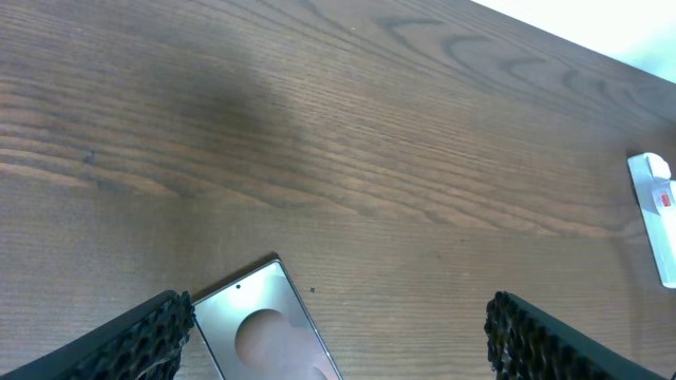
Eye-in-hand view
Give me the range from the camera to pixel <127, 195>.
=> 264 mm.
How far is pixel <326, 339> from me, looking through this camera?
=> 293 mm.
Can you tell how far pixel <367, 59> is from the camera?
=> 399 mm.
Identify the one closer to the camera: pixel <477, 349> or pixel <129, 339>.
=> Pixel <129, 339>.
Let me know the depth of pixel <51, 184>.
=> 247 mm.
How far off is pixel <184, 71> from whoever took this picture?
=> 310 mm.
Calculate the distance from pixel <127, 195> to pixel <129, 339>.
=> 230 mm.
